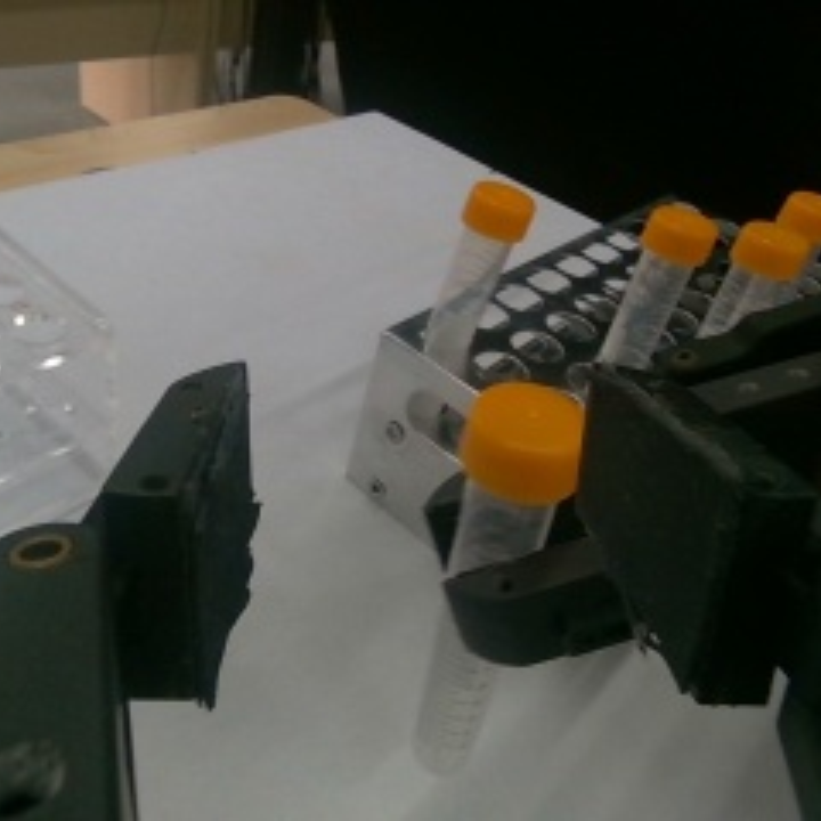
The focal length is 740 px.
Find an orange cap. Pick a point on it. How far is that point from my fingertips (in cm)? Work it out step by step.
Where the fingertips would meet: pixel (408, 452), depth ≈ 11.2 cm
Orange cap: pixel (521, 453), depth ≈ 13.0 cm
Ahead = object depth - fingertip depth = 13.0 - 11.2 = 1.8 cm
Right of the fingertips ≈ 2.2 cm
Down from the fingertips ≈ 0.1 cm
Distance = √(ahead² + right² + down²) = √(1.8² + 2.2² + 0.1²) = 2.8 cm
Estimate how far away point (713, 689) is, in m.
0.073
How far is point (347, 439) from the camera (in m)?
0.320
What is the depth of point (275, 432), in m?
0.314
